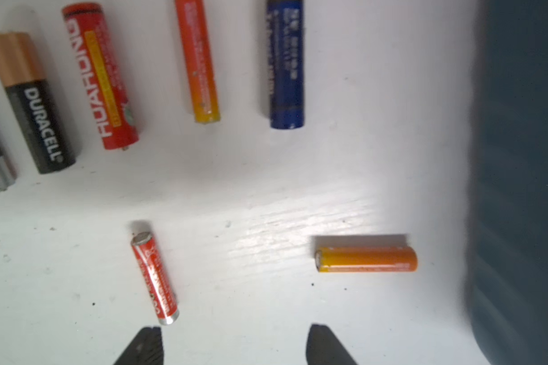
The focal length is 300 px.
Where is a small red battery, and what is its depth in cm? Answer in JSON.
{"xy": [155, 277], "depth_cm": 13.5}
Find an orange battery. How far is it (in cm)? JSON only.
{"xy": [364, 259], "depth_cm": 13.3}
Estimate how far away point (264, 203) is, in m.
0.133
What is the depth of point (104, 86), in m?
0.106
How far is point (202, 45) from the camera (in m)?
0.105
